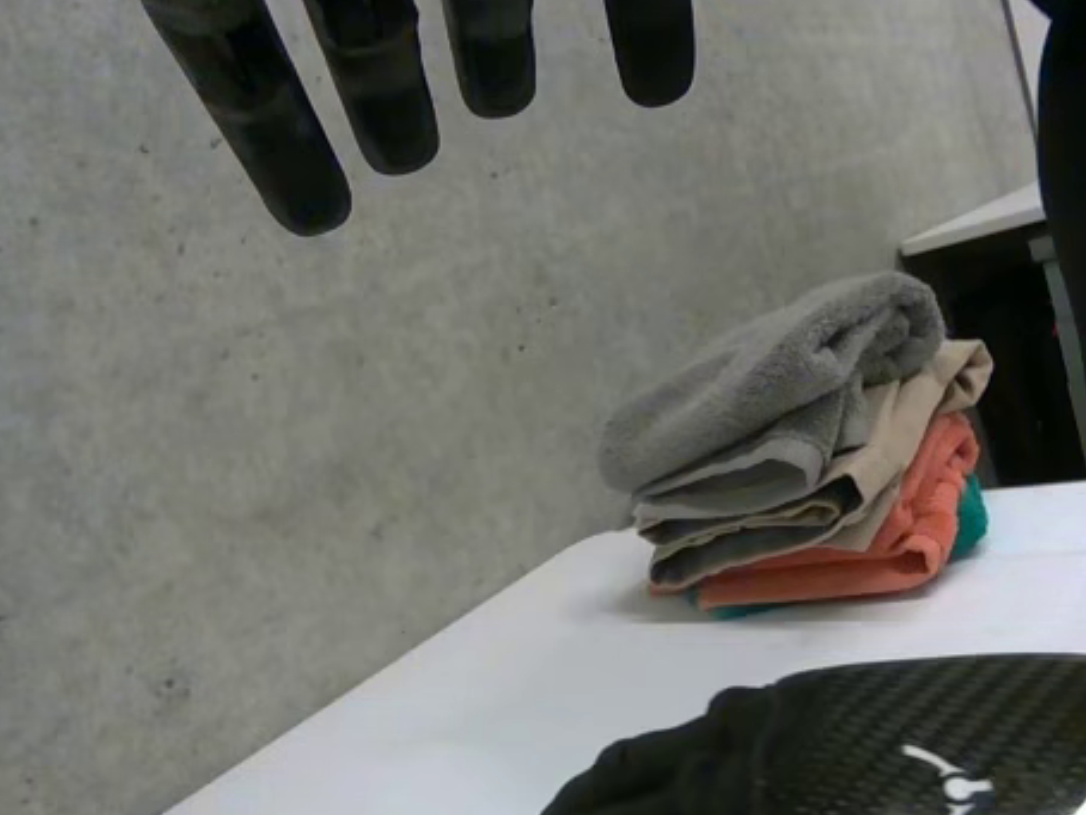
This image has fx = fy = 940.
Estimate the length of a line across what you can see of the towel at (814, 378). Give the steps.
Real size: about 24.4 cm
Edge pixels: (609, 481), (938, 317)
Size in pixels = sqrt((938 - 609)^2 + (481 - 317)^2) = 368 px
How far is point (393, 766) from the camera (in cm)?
59.1
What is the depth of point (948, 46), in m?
2.100
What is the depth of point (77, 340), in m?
0.636
